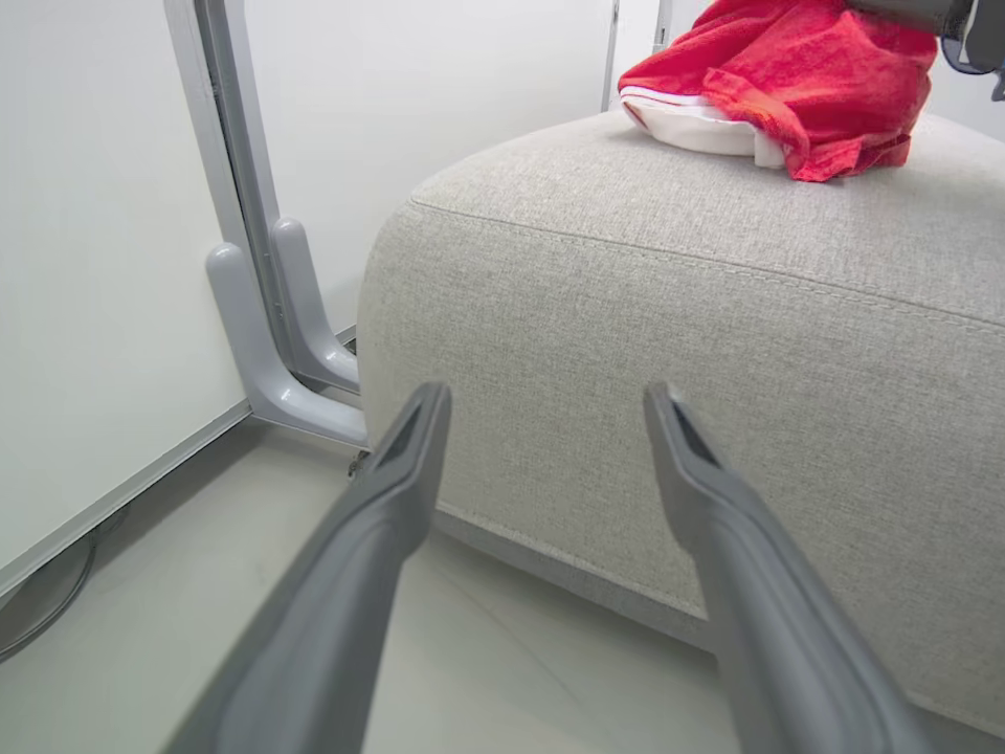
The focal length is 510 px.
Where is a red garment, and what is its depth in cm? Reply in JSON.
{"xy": [808, 69], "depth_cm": 28.5}
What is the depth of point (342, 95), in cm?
55.5
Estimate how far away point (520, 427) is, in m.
0.306
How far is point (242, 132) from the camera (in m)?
0.461
